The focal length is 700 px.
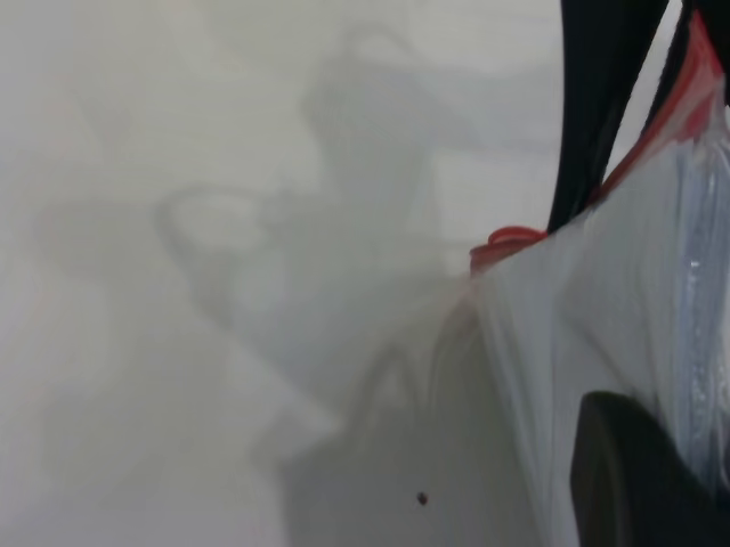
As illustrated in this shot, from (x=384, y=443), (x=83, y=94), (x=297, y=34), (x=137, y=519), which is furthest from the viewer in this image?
(x=297, y=34)

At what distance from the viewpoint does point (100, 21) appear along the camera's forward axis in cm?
36.9

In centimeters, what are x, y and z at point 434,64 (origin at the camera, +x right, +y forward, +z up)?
(3.7, 42.4, 13.2)

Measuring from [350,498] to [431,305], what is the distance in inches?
3.94

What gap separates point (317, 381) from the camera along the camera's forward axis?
0.293 m

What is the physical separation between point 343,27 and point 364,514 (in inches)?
11.19

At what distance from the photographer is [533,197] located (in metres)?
0.386

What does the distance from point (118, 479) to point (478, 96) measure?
0.292 m

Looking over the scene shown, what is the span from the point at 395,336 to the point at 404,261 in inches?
1.67

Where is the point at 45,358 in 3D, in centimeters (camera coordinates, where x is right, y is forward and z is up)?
(-12.4, 26.7, -2.9)

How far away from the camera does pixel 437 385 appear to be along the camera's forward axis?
30.8 centimetres

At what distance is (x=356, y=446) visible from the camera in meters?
0.282

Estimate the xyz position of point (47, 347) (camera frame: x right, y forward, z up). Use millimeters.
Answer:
(-124, 269, -25)

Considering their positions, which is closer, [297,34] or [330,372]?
[330,372]

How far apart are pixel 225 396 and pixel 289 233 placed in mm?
87

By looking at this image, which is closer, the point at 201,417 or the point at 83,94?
the point at 201,417

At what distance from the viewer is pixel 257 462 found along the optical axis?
0.879ft

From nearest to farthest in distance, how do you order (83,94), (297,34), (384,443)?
(384,443), (83,94), (297,34)

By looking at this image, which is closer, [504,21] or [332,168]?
[332,168]

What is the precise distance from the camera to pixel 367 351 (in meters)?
0.307

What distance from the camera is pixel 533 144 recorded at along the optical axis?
409 mm

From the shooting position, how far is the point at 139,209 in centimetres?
31.4

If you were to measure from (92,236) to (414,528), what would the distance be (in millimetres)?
180
